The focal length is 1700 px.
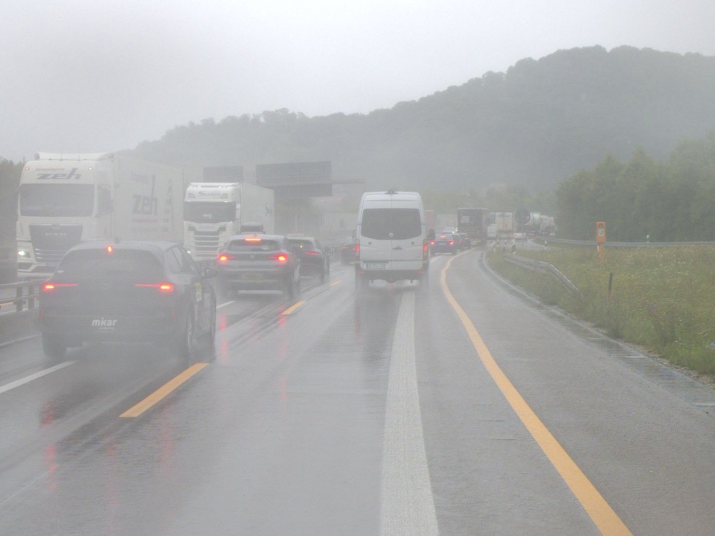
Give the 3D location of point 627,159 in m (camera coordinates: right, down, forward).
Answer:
(3.28, -1.31, 20.62)

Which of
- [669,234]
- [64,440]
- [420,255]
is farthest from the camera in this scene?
[420,255]

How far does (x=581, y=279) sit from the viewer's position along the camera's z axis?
2070 centimetres

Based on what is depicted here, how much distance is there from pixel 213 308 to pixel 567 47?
5.31m

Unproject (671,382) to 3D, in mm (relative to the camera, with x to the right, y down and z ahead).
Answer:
(3794, 1375, 20497)

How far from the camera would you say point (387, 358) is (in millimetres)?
44159

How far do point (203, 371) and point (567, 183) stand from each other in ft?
16.5

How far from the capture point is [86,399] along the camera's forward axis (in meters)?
19.3

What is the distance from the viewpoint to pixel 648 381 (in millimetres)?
20539

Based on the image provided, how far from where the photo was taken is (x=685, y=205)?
67.2 feet

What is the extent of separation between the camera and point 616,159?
20623mm

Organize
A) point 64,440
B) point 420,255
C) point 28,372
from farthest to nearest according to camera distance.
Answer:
point 420,255
point 64,440
point 28,372

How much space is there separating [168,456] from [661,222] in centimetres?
654

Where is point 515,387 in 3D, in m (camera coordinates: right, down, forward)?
(1.62, 1.21, 17.40)

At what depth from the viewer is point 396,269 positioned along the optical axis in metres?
44.1

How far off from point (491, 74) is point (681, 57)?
7.50 ft

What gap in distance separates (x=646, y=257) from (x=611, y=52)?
249cm

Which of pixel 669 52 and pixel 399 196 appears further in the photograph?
pixel 399 196

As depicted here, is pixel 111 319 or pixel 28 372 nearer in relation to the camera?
pixel 28 372

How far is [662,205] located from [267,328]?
64.2ft

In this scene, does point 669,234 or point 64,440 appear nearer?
point 64,440

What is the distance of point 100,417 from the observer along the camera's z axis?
19320 millimetres

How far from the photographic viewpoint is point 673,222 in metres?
20.5
